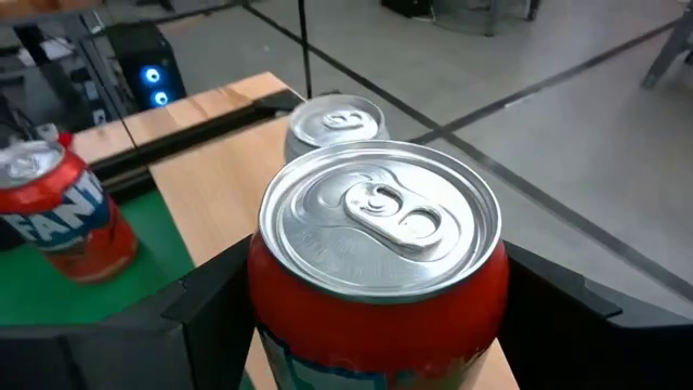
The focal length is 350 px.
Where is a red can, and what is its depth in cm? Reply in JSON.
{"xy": [379, 260], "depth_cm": 7.0}
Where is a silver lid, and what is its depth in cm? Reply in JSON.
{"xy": [379, 221], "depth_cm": 7.7}
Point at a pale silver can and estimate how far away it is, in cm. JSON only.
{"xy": [336, 119], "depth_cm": 20.2}
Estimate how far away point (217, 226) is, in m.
0.306
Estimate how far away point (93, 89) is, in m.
1.783
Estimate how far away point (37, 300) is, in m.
0.306
